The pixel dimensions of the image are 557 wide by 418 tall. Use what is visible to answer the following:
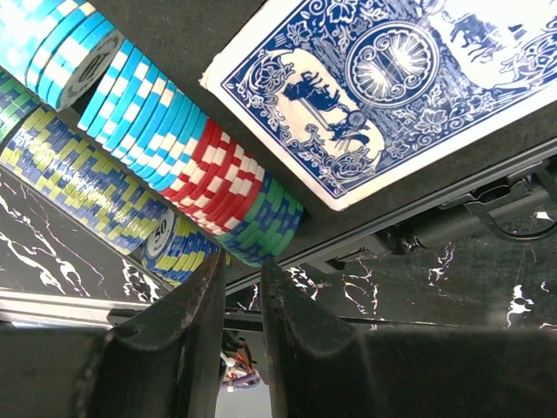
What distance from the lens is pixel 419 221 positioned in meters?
0.180

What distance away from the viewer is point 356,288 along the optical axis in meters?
0.254

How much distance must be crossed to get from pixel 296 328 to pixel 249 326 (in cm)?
27.4

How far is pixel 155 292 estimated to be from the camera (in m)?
0.321

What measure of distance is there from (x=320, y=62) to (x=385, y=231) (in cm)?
8.1

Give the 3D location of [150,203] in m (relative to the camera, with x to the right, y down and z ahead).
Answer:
(-0.056, -0.003, 0.161)

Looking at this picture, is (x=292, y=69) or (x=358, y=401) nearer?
(x=358, y=401)

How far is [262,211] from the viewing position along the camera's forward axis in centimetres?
13.9

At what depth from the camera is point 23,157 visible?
0.141m

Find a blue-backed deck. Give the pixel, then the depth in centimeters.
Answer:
(407, 78), 9.9 centimeters

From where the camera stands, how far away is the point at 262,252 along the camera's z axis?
0.147 meters

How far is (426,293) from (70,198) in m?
0.210

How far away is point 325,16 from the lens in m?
0.093

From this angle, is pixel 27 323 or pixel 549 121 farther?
pixel 27 323

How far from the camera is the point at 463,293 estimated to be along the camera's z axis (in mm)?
234

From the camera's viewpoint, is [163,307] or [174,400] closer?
[174,400]

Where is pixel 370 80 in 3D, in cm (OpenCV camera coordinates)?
(2.4, -3.4, 10.2)
